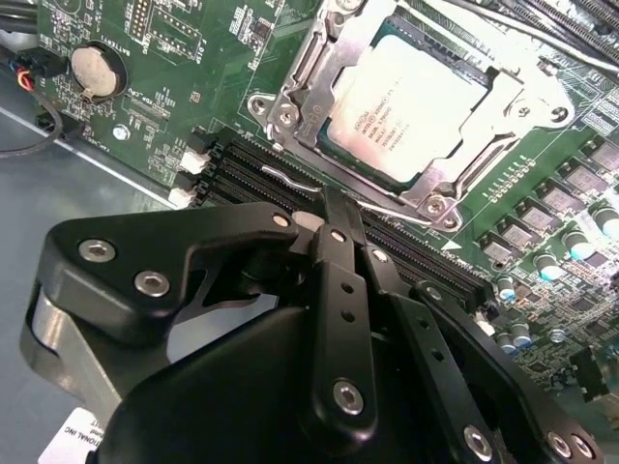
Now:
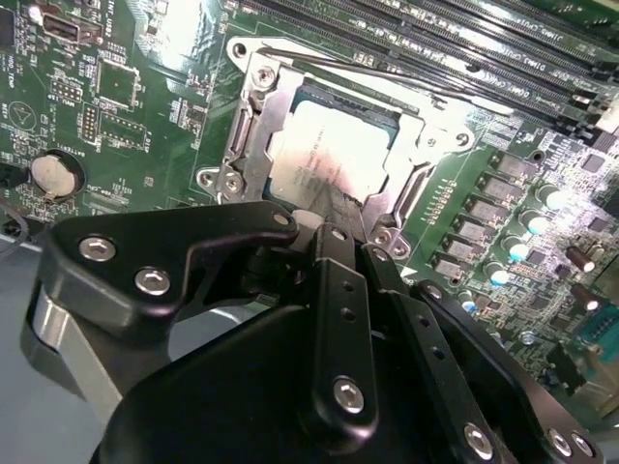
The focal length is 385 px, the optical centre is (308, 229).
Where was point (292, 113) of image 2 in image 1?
[372, 48]
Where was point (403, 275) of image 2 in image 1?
[446, 248]
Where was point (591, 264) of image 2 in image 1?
out of view
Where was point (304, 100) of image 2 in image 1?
[389, 33]
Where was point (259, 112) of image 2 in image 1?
[334, 39]
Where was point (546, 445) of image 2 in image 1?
on the gripper
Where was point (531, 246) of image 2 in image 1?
[595, 247]
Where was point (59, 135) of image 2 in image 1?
[104, 26]
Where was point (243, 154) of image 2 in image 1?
[305, 85]
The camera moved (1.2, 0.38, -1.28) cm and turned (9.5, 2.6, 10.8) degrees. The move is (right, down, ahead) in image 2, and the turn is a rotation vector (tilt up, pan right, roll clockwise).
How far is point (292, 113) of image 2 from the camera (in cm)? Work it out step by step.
Match in image 1: (372, 48)
Lens distortion: small
Without the rotation = (372, 48) rotated by (-9.5, -2.6, -10.8) degrees = (324, 115)
Shift in x = 324 - 292 = 32 px
Pixels from centre = 324 - 308 = 16 px
Depth = (focal length × move right - pixels from centre × move ahead) / shift = (385 × 1.2 - 16 × (-1.28)) / 32 = (462 - (-20.48)) / 32 = 482.48 / 32 = 15.1 cm
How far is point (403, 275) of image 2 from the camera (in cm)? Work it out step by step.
Match in image 1: (446, 248)
Lens distortion: small
Without the rotation = (446, 248) rotated by (-9.5, -2.6, -10.8) degrees = (436, 287)
Shift in x = 436 - 403 = 33 px
Pixels from centre = 436 - 308 = 128 px
Depth = (focal length × move right - pixels from centre × move ahead) / shift = (385 × 1.2 - 128 × (-1.28)) / 33 = (462 - (-163.84)) / 33 = 625.84 / 33 = 19.0 cm
